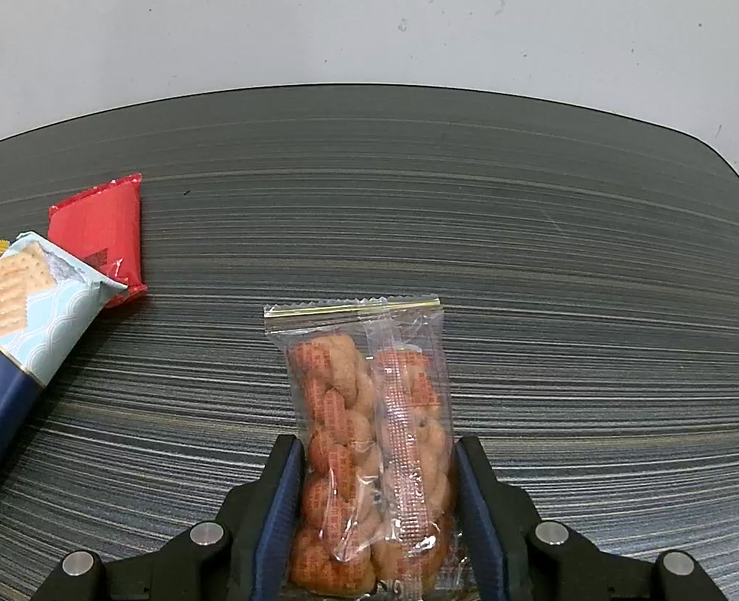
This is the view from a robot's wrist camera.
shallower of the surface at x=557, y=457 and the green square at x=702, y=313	Not visible
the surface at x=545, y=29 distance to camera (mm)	294
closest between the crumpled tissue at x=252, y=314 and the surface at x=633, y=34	Crumpled tissue not found
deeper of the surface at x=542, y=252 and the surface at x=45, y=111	surface at x=45, y=111
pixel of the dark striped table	x=593, y=281
